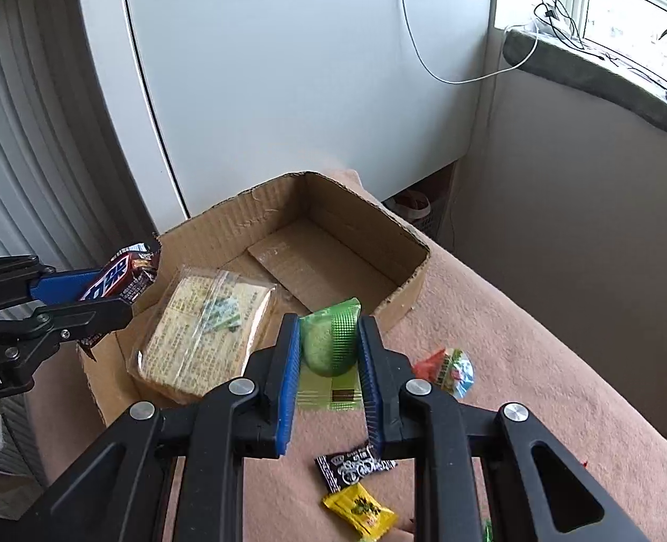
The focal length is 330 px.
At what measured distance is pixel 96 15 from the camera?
144 millimetres

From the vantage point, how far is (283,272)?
0.303m

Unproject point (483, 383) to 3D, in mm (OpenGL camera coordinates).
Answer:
(120, -92, -231)

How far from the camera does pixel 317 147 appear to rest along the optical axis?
411mm

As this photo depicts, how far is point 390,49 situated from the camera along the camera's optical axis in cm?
37.1

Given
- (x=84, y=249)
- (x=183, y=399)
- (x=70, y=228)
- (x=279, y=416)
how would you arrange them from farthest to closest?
(x=84, y=249)
(x=70, y=228)
(x=183, y=399)
(x=279, y=416)

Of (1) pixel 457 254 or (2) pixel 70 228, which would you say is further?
(1) pixel 457 254

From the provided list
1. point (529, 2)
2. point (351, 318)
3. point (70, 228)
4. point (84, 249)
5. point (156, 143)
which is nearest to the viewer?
point (351, 318)

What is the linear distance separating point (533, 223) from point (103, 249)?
840 millimetres

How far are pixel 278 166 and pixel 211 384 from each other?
0.931 feet

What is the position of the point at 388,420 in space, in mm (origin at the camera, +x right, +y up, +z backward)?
(14, -37, -74)

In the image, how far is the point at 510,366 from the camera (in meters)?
0.237

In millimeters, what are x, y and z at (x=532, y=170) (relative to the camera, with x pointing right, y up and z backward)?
(421, 200, -570)

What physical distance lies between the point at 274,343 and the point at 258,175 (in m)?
0.219

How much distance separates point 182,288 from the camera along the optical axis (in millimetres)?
241

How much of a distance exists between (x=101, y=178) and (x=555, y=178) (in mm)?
795

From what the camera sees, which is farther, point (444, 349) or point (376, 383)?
point (444, 349)

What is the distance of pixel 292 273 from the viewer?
30.2 cm

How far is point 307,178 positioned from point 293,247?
0.071 metres

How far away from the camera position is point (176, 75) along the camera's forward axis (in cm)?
23.7

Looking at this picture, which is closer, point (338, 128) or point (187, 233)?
point (187, 233)

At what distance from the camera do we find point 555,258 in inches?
24.19

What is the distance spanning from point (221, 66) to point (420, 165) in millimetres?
443
